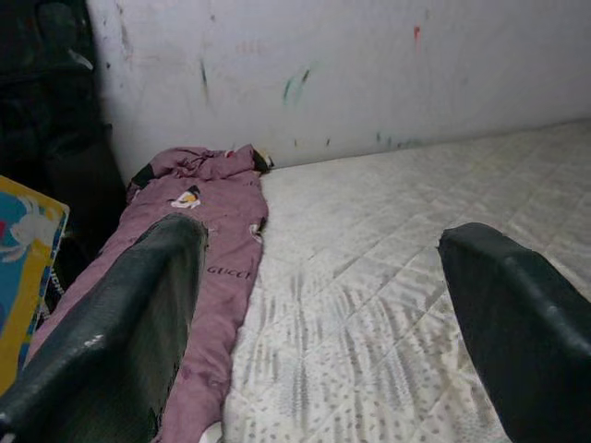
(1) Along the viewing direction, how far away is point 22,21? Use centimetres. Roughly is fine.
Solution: 105 cm.
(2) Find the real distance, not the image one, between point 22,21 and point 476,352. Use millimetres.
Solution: 1394 mm.
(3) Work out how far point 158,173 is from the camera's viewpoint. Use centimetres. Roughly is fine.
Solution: 130 cm.
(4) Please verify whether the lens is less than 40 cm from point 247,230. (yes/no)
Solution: No.
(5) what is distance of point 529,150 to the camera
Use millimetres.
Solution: 1183 mm.
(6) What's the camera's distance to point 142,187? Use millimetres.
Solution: 1308 mm.
